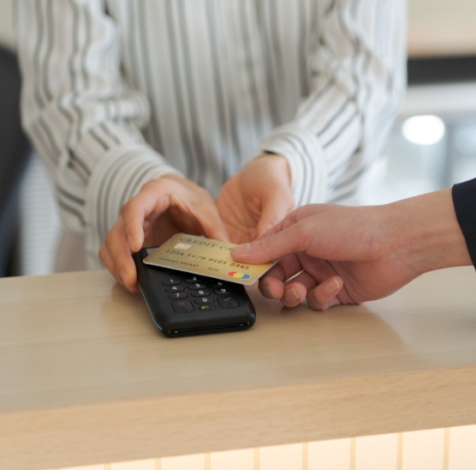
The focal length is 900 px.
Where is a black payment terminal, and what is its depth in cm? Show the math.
Location: (192, 300)
Opposite edges: (137, 281), (253, 322)
Size in the image = sqrt((253 - 137)**2 + (322 - 281)**2) = 123 px
Real size ~ 9.4 cm
Distance = focal length * real size / size in the image = 900 * 9.4 / 123 = 68.8 cm
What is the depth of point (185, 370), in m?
0.609
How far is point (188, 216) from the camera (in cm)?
92.4
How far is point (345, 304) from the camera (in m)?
0.739
